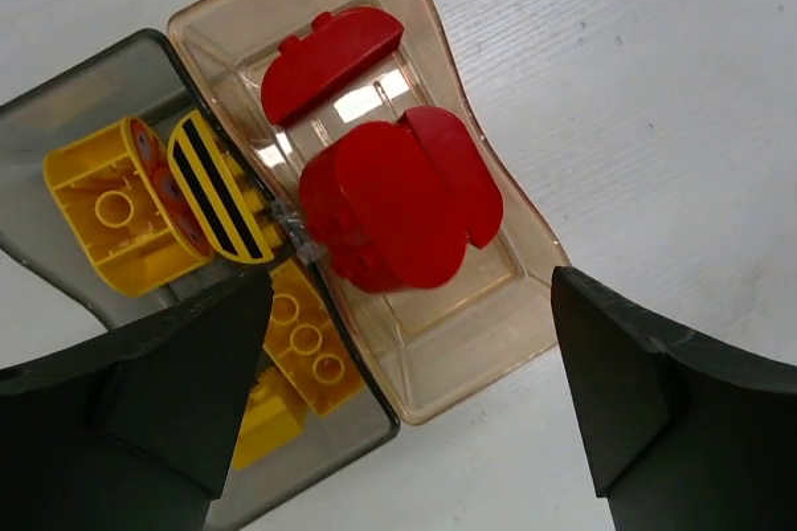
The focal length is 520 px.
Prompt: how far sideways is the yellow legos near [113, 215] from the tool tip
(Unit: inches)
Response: Estimate: 4.2 in to the left.

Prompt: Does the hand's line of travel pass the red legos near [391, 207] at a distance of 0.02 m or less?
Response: Yes.

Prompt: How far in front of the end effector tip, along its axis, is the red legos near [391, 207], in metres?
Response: Around 0.032 m to go.

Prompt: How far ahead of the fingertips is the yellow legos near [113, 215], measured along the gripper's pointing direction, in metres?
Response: 0.036 m forward.

